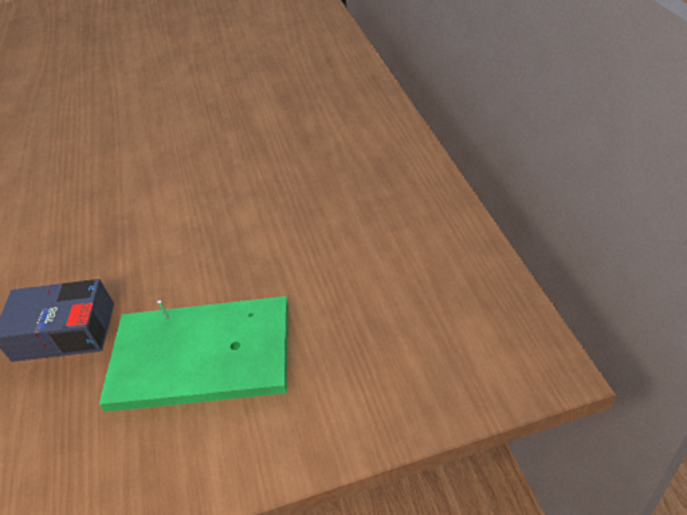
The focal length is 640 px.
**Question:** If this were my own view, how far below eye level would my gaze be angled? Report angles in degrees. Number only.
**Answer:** 46

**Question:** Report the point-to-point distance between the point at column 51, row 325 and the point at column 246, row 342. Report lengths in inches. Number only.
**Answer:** 8.8

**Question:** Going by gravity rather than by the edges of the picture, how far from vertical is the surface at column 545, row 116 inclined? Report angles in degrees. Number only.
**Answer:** 0

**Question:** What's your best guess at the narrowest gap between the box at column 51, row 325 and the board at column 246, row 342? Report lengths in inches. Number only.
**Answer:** 0.8

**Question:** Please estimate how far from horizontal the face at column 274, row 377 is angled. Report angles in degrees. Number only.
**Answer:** 0

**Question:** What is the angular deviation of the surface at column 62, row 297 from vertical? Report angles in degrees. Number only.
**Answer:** 90

